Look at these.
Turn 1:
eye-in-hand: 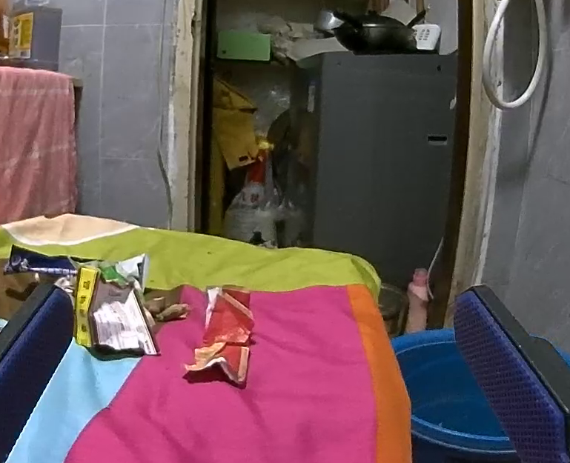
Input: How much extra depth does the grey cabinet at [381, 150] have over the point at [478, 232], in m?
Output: My estimate is 0.29 m.
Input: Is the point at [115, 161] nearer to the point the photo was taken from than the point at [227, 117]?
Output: Yes
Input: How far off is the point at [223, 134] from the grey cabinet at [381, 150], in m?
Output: Just about 0.77 m.
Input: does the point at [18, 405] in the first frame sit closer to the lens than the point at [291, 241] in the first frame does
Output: Yes
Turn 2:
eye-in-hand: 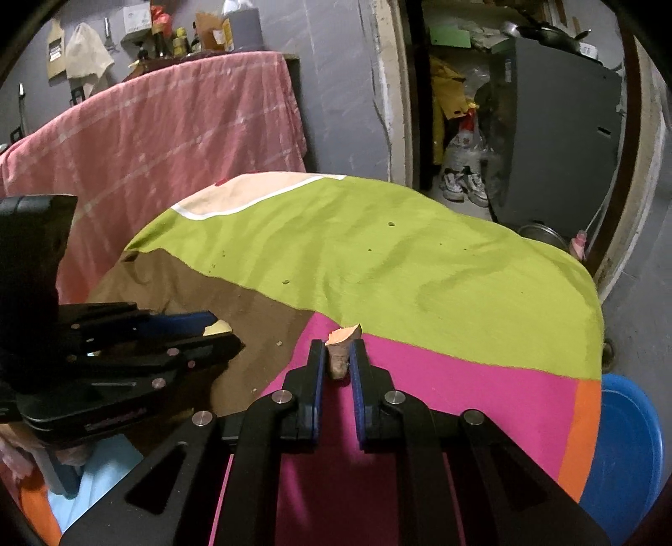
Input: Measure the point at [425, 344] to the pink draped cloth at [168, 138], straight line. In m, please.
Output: Best guess: 0.42 m.
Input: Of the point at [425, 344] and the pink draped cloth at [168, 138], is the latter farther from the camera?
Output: Yes
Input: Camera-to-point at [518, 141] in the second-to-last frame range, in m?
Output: 1.00 m, roughly.
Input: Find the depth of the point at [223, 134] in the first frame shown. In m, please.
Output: 1.87 m from the camera.
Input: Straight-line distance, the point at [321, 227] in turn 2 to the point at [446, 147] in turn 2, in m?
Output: I'd say 1.43 m.
